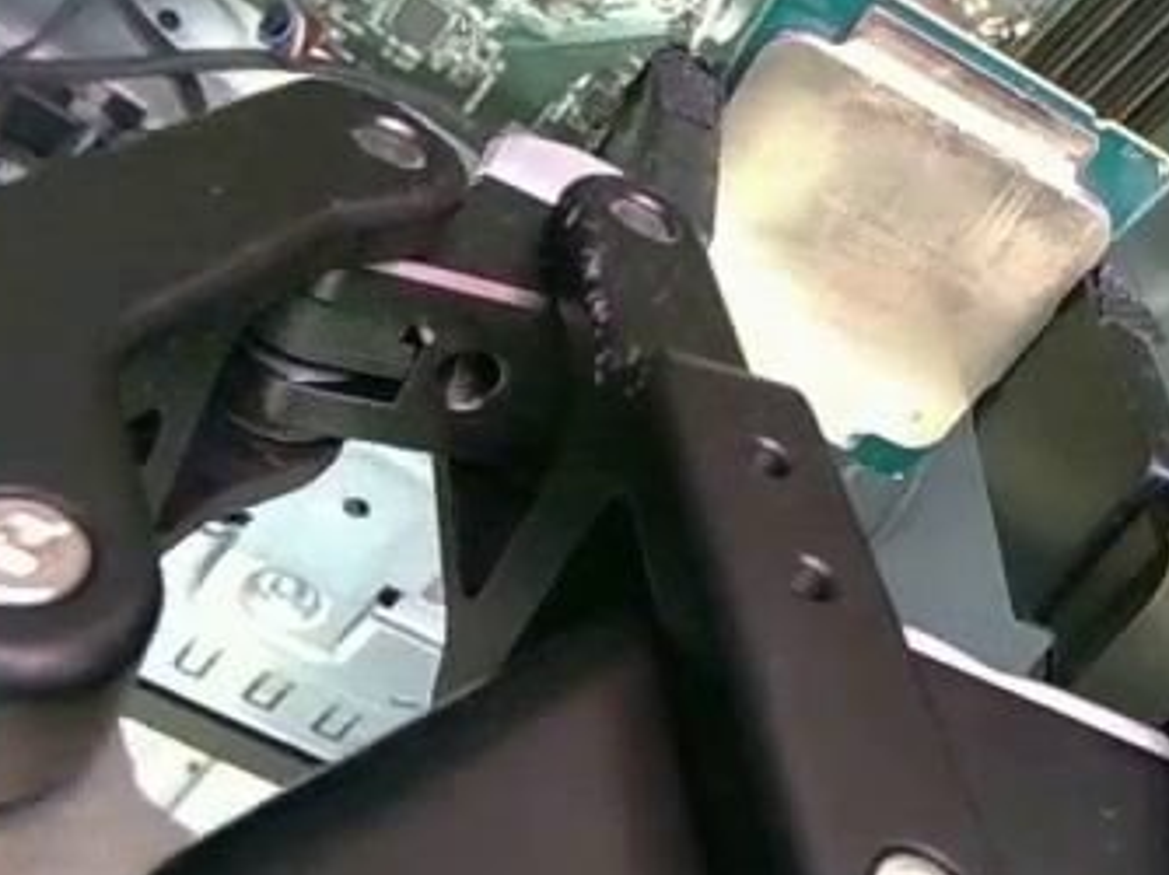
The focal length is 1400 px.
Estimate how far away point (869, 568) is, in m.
0.082
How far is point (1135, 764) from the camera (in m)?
0.090
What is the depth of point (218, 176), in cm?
9.0
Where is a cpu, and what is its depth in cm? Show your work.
Pixel: (894, 260)
Opposite edges: (718, 129), (1042, 324)
Span in pixels = √((1042 - 718)² + (324 - 129)²) = 378 px
Physical span ≈ 4.1 cm
Distance from the camera = focal length · physical span / span in pixels = 1400 · 4.1 / 378 = 15.2 cm
